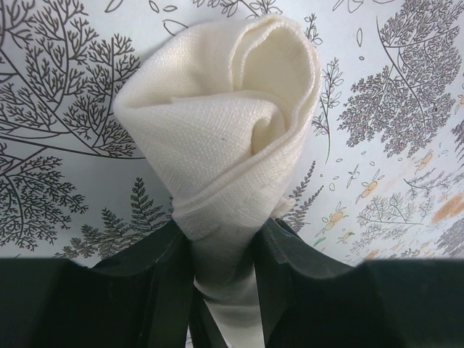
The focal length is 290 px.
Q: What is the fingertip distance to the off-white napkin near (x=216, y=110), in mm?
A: 69 mm
